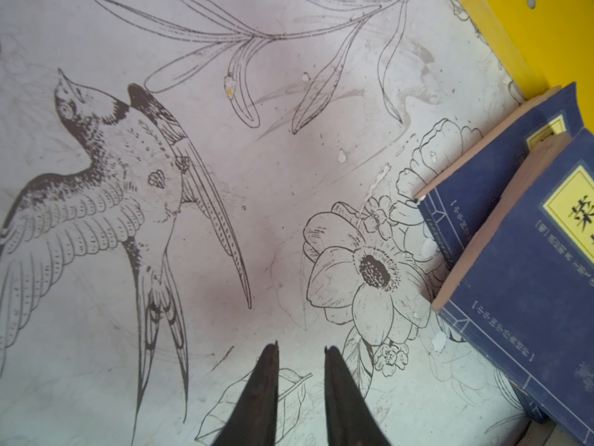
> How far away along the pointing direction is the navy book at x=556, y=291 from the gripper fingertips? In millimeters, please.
52 mm
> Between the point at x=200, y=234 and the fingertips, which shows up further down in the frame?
the fingertips
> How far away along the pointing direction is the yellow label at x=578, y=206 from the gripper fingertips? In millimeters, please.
73 mm
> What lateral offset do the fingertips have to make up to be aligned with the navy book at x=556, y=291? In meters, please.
right by 0.155 m
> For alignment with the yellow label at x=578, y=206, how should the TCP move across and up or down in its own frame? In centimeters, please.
right by 16.8 cm, up by 2.6 cm
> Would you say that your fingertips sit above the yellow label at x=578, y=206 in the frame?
no
